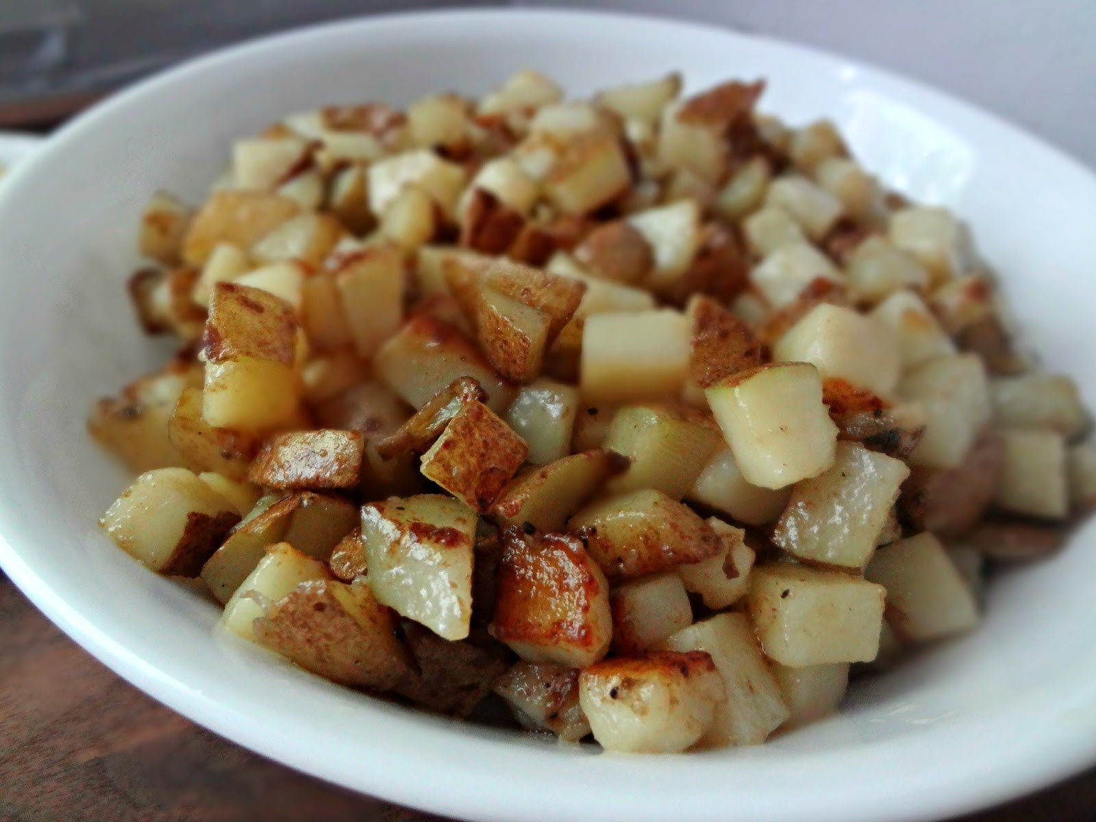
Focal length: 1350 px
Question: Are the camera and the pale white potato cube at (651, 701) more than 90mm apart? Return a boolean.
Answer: True

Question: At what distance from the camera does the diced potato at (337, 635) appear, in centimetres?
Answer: Approx. 16.6cm.

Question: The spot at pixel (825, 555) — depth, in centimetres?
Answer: Approx. 18.1cm.

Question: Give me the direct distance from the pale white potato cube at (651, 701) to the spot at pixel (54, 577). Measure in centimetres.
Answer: Approx. 7.6cm.

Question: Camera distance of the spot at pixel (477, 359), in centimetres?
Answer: Approx. 19.9cm.

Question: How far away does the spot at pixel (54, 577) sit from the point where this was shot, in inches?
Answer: Approx. 6.7in.

